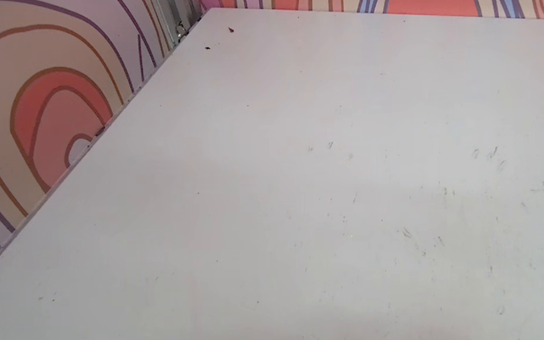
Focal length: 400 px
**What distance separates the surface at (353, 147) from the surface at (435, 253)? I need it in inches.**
3.6

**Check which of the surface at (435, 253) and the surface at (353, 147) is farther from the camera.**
surface at (353, 147)

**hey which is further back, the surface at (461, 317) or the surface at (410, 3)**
surface at (410, 3)

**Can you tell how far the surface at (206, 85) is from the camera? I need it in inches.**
13.6

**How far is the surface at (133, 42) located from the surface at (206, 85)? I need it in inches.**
5.5

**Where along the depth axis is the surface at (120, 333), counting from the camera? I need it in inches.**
7.8

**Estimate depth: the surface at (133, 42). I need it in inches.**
17.5

